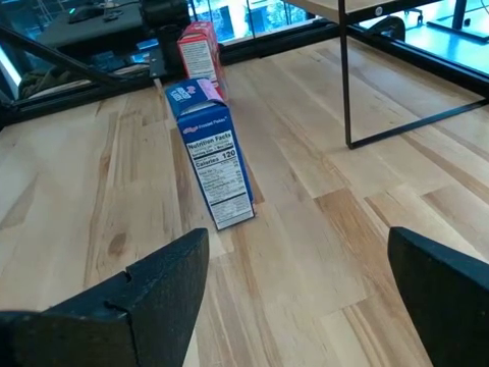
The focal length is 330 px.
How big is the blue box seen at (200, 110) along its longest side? 5.4 in
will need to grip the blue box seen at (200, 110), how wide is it 1.6 in
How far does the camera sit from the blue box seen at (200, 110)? 9.7 in
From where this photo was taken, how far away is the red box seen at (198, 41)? 17.1 in
